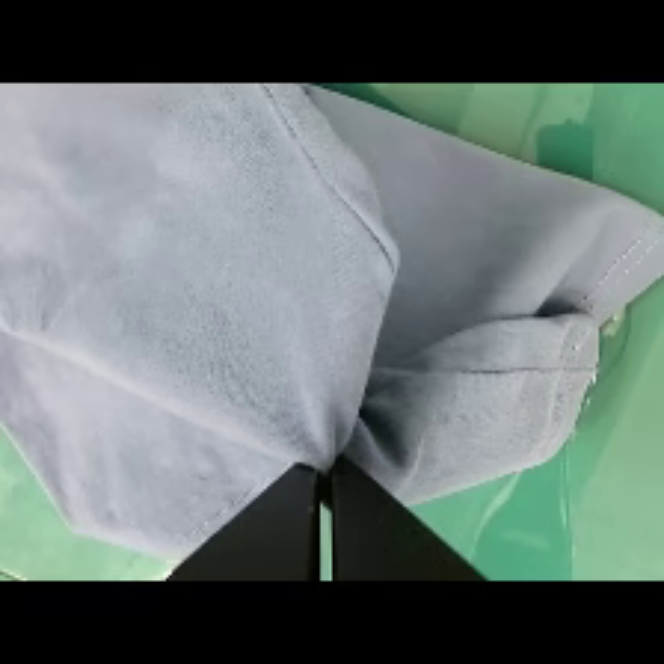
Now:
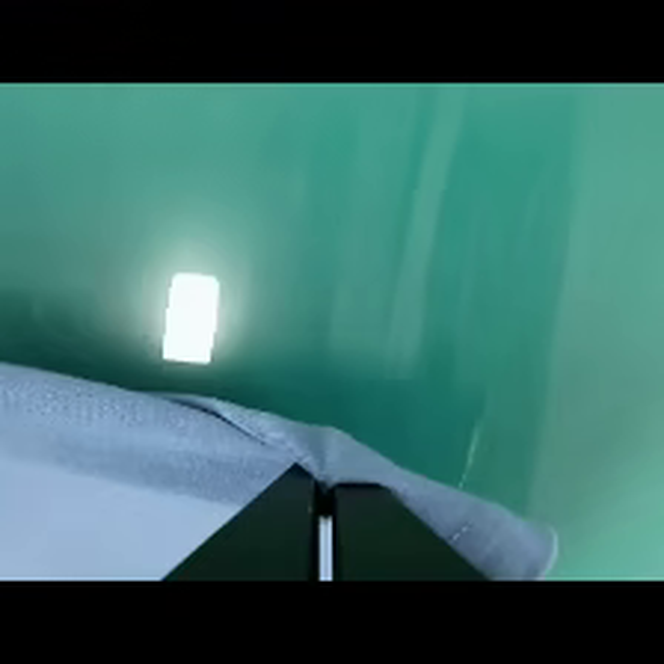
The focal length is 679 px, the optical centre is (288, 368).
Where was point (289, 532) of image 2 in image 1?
on the gripper
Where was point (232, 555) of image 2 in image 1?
on the gripper
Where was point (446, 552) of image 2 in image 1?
on the gripper
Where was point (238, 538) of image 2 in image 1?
on the gripper
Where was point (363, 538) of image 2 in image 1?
on the gripper
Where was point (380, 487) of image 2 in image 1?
on the gripper
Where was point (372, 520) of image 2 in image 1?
on the gripper
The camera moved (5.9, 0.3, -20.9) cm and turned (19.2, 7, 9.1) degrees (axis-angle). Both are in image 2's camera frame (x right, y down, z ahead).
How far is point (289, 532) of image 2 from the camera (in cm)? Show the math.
Match in image 1: it moves with the camera, so can't triangulate
Depth: about 12.3 cm
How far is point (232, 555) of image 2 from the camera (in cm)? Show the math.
Match in image 1: it moves with the camera, so can't triangulate
Depth: about 11.2 cm
